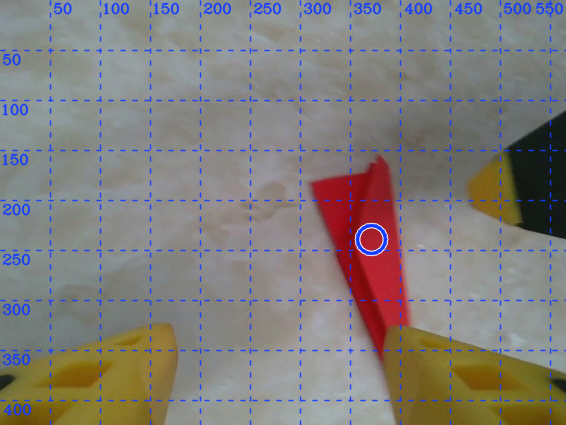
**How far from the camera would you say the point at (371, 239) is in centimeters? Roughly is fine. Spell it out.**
Twenty-six centimetres.

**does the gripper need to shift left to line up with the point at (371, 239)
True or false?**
False.

